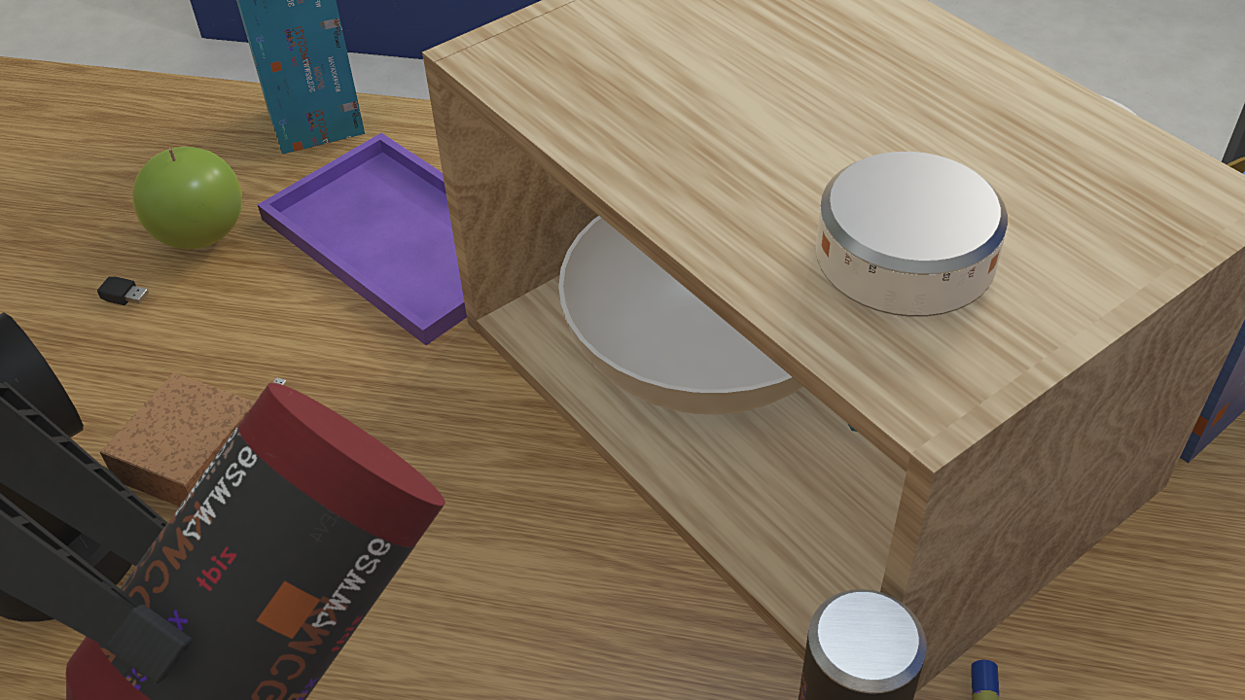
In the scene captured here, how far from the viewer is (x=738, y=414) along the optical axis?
0.822 meters

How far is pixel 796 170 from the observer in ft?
2.152

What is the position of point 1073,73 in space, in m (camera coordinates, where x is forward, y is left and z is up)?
(2.309, -0.821, 0.504)

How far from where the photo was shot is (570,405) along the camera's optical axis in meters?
0.832

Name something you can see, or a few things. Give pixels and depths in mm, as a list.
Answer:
- can [910,233]: 568 mm
- plug [121,291]: 923 mm

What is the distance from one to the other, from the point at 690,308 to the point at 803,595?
23.8 cm

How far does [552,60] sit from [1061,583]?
42.6 cm

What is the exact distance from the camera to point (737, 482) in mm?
785

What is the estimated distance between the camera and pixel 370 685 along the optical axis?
71.1cm

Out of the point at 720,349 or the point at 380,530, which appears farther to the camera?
the point at 720,349

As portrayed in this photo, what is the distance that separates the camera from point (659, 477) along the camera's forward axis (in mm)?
789

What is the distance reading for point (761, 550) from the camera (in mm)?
750

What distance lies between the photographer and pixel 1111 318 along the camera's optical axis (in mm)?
576

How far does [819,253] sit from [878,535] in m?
0.230

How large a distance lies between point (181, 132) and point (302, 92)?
0.132 meters

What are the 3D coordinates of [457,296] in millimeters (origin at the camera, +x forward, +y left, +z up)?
(920, 120, 39)

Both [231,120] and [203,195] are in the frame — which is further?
[231,120]
